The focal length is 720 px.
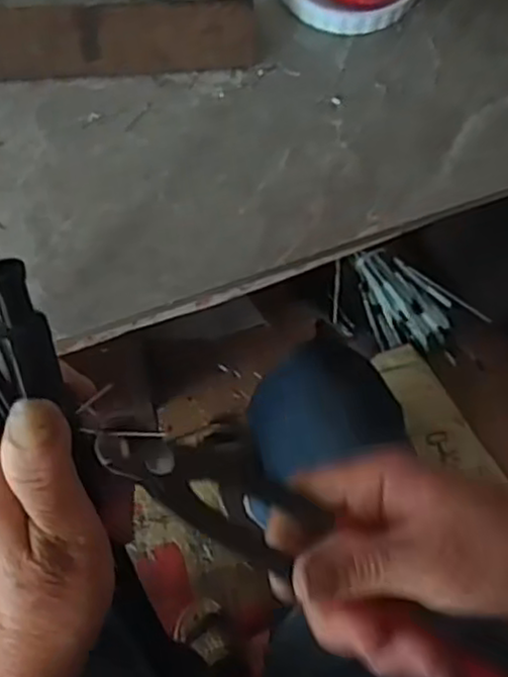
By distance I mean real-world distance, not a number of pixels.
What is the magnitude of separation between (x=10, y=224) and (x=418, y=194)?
0.225 m

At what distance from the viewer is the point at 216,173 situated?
0.409m

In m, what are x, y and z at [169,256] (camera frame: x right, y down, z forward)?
(-0.046, -0.044, 0.387)

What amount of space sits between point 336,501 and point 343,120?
0.758 feet

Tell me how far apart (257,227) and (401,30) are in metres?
0.157

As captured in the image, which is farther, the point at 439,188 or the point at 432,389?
the point at 432,389

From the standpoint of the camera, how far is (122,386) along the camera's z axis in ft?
2.369

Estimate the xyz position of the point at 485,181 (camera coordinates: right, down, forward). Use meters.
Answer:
(0.125, -0.085, 0.421)

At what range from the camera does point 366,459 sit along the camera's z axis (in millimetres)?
296

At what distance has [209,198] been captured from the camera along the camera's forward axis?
15.87 inches

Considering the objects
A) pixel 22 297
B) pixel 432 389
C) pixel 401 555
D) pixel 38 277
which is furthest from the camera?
pixel 432 389

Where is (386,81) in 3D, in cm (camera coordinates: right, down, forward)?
(7.5, -14.8, 44.3)

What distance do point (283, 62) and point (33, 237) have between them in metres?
0.180

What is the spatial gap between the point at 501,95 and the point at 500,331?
2.550 feet

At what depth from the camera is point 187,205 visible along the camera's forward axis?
0.399 m

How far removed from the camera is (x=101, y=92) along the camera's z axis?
1.396ft

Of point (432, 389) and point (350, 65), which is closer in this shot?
point (350, 65)

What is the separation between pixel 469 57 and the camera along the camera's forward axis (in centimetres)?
45.5

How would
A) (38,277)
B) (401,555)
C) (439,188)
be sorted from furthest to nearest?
1. (439,188)
2. (38,277)
3. (401,555)

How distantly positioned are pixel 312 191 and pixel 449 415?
86.4 cm

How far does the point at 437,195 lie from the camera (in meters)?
0.417

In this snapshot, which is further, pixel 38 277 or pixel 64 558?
pixel 38 277

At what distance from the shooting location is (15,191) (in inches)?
15.67
